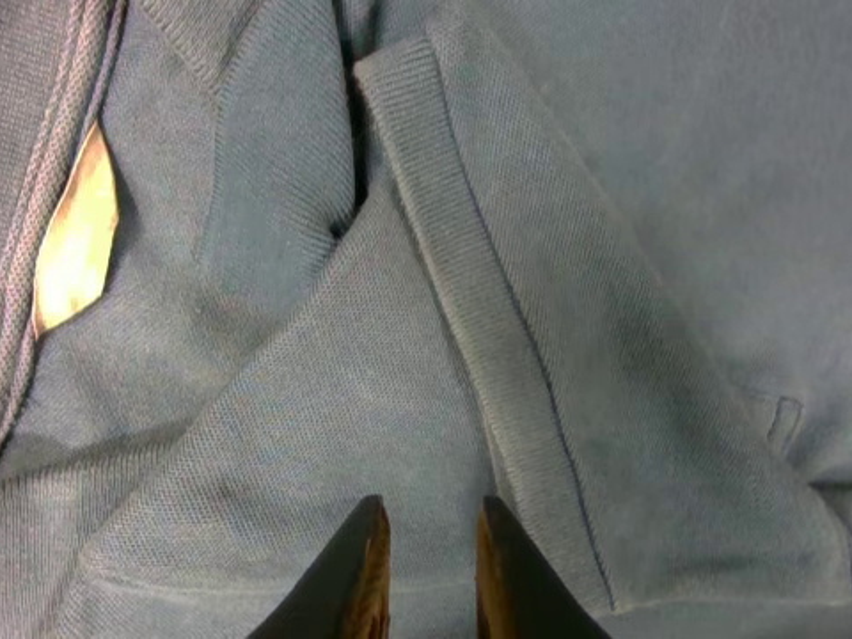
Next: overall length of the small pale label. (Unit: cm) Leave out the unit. 4.8
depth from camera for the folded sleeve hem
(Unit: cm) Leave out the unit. 14.9
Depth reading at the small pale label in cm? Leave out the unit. 13.3
